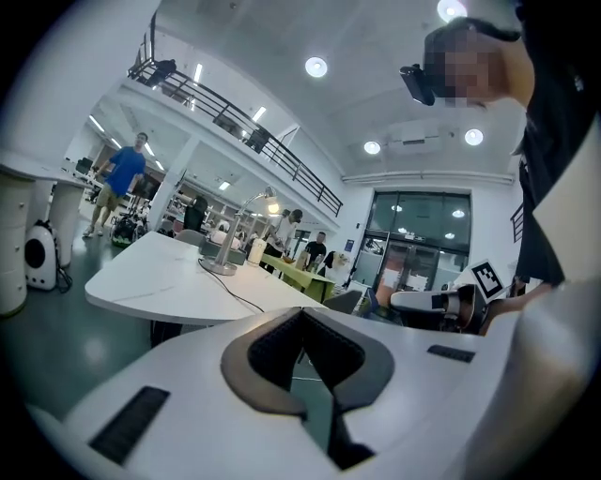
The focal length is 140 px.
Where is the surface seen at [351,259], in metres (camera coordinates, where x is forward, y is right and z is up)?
(4.709, 1.765, -0.681)

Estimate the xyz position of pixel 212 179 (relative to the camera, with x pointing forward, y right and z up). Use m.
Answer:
(4.032, -2.883, 1.982)

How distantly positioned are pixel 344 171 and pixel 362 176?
915 mm

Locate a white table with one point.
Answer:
[141,281]

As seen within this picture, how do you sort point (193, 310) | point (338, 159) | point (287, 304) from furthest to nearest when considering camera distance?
point (338, 159) → point (287, 304) → point (193, 310)

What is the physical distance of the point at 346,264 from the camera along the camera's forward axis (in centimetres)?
460.7

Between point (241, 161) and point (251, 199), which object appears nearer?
point (251, 199)

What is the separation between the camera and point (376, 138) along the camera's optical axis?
382.6 centimetres

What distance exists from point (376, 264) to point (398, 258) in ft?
2.473

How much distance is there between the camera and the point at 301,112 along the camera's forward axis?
11.878 feet

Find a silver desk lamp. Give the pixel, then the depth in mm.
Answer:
(224,252), 536 mm

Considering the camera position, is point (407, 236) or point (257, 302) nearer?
point (257, 302)

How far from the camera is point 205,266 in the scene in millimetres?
466

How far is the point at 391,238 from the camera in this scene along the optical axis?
4.255 m

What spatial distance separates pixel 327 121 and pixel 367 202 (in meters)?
3.323

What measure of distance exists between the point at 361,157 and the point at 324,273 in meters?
4.674

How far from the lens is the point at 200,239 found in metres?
1.125

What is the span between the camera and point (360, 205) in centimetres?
520.6

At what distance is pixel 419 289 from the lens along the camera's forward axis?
3.189m
